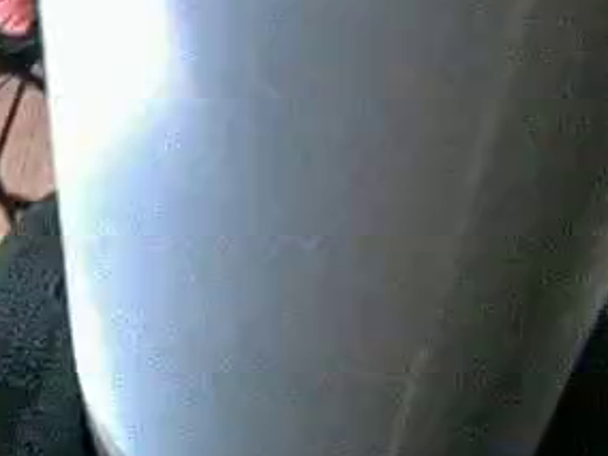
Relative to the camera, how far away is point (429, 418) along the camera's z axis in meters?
0.06

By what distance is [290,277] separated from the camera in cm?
5.3

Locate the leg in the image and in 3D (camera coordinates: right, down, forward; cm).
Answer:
(343, 82), at (0.2, -0.8, 4.4)

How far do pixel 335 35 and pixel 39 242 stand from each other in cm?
5.1

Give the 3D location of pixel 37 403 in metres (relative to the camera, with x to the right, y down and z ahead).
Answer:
(-0.022, 0.015, 0.069)

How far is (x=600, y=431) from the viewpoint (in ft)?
0.24

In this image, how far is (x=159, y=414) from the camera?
0.205 feet

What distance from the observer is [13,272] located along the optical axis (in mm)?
80

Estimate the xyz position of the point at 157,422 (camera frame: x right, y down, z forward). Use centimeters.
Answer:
(-1.1, 1.5, 6.3)

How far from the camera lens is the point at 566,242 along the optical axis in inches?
2.14

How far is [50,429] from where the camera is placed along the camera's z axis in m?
0.07

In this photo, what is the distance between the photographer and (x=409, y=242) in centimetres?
5.1

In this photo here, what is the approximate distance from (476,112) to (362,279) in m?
0.01
